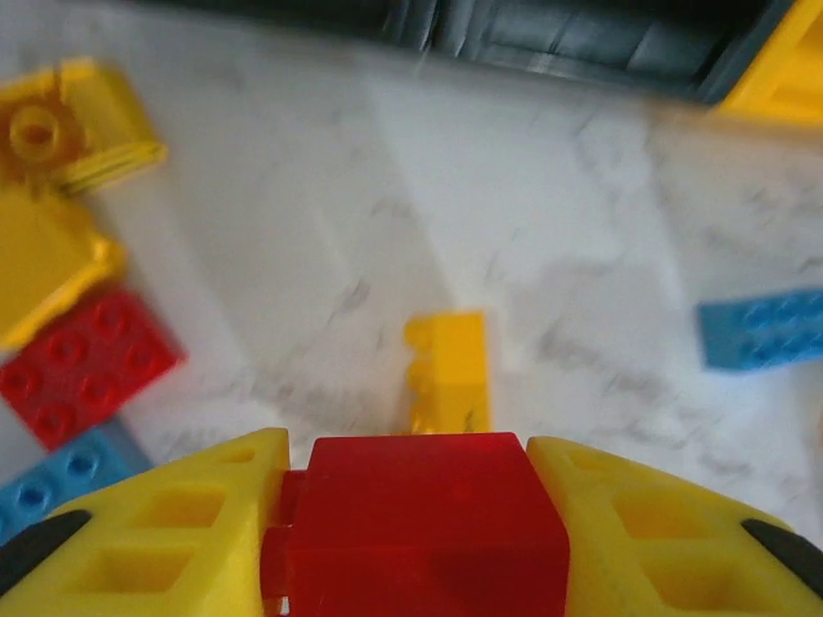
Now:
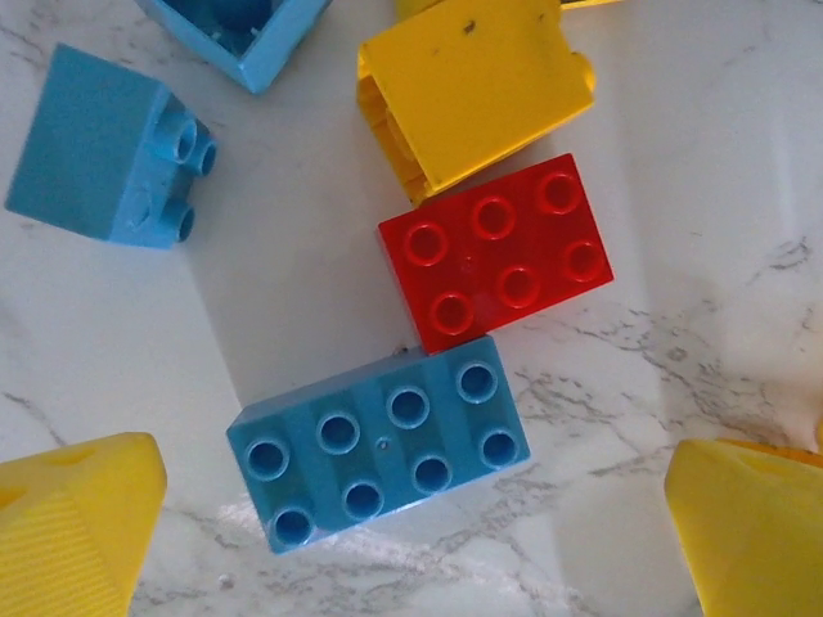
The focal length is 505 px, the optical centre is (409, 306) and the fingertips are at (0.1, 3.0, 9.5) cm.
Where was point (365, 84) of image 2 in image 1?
out of view
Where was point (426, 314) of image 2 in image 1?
[34, 429]
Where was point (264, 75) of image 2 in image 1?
out of view
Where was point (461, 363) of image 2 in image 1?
[67, 456]
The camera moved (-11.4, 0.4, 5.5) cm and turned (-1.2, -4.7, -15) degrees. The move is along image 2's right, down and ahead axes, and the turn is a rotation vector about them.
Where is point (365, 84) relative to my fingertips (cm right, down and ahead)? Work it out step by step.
Match in image 1: out of view, so can't triangulate
Depth by eye ≈ 11.3 cm
Right of the camera = (x - centre x) × depth / focal length = (365 - 409) × 11.3 / 505 = -1.0 cm
Down from the camera = (y - centre y) × depth / focal length = (84 - 306) × 11.3 / 505 = -5.0 cm
From the fingertips = (right, down, depth) - fingertips = (-1.0, -5.0, 11.3) - (0.1, 3.0, 9.5) = (-1.1, -8.0, 1.8) cm
Would the fingertips close on that exact spot? no
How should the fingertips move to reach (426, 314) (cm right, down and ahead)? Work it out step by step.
Match in image 1: (34, 429)
Lens distortion: small
Without the rotation = (34, 429) rotated by (1.2, 4.7, 15) degrees = (79, 322)
Disparity in x = 79 - 426 = -347 px
Pixels from centre = 79 - 409 = -330 px
Depth = (focal length × move right - pixels from centre × move ahead) / disparity = (505 × (-11.4) - (-330) × 5.5) / (-347) = (-5757 - (-1815)) / (-347) = -3942 / (-347) = 11.4 cm
Right of the camera = (x - centre x) × depth / focal length = (426 - 409) × 11.4 / 505 = 0.4 cm
Down from the camera = (y - centre y) × depth / focal length = (314 - 306) × 11.4 / 505 = 0.2 cm
From the fingertips = (right, down, depth) - fingertips = (0.4, 0.2, 11.4) - (0.1, 3.0, 9.5) = (0.3, -2.8, 1.9) cm
Would the fingertips close on that exact spot? no
